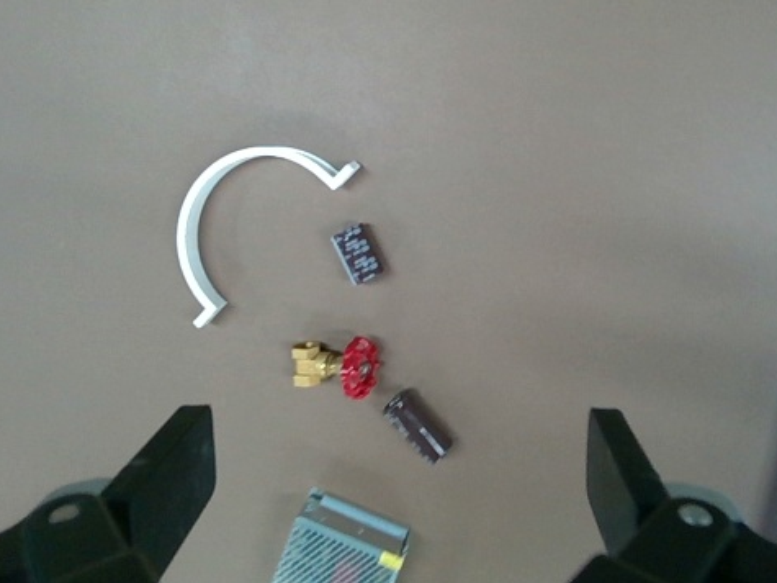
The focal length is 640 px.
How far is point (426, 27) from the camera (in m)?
0.54
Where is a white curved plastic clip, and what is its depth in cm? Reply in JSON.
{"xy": [334, 179], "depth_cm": 53.0}
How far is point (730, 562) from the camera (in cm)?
9.6
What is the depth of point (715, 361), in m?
0.54
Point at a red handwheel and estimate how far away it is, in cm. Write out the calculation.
Location: (360, 364)
Edges: (355, 399), (365, 337)
Apparent span = sqrt((365 - 355)^2 + (399 - 337)^2) = 63 px
True span: about 5.0 cm
Depth = focal length * true span / apparent span = 640 * 5.0 / 63 = 50.8 cm
